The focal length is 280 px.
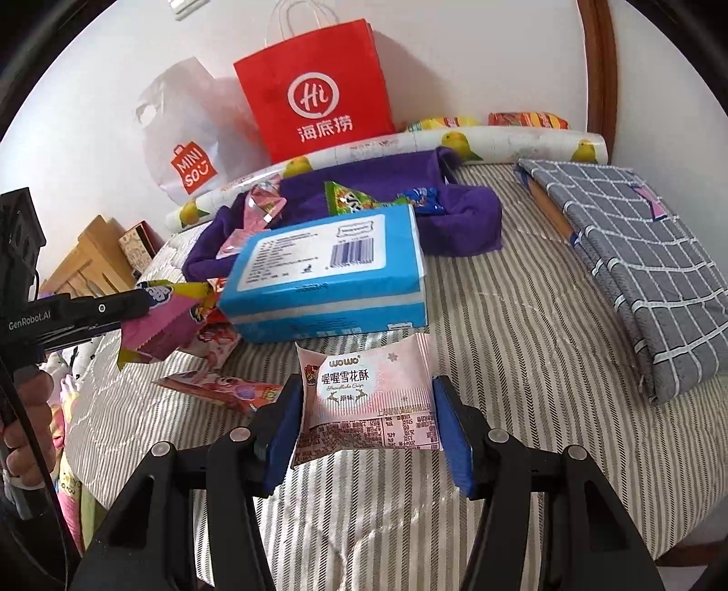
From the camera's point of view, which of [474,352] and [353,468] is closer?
[353,468]

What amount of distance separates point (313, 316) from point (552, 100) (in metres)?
0.647

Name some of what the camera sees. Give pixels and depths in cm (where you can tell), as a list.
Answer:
- folded grey checked cloth (637, 255)
- pale pink snowflake-crisp packet (369, 400): 10.4 cm

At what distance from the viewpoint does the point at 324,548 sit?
0.390 feet

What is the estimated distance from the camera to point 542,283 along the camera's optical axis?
209mm

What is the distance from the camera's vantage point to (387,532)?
4.79 inches

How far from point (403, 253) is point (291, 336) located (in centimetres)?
11.2

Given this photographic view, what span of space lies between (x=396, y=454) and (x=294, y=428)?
8.7cm

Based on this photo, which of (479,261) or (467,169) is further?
(467,169)

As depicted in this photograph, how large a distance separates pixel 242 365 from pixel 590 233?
326mm

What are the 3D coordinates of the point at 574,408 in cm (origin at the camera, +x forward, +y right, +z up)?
(13.9, 13.3, -6.4)

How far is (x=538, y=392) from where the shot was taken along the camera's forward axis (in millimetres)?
153

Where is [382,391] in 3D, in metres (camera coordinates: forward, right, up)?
(0.105, 0.005, -0.031)

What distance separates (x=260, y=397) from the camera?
0.579 ft

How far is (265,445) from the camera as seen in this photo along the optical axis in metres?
0.070

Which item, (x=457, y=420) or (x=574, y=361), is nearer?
(x=457, y=420)

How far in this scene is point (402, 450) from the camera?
0.153 meters

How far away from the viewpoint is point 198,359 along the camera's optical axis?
9.30 inches
